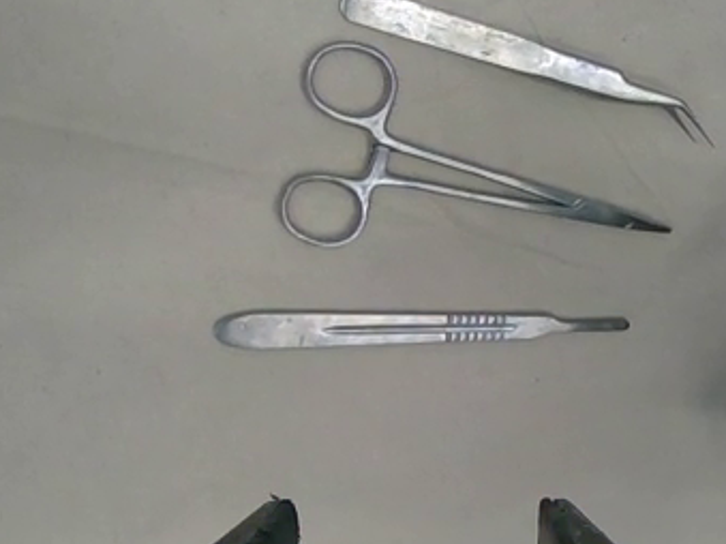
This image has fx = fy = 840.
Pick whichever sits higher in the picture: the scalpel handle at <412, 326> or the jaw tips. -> the scalpel handle at <412, 326>
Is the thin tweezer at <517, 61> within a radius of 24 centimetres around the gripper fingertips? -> yes
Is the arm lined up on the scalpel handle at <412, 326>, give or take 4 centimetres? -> no
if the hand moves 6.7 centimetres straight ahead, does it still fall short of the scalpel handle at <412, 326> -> yes
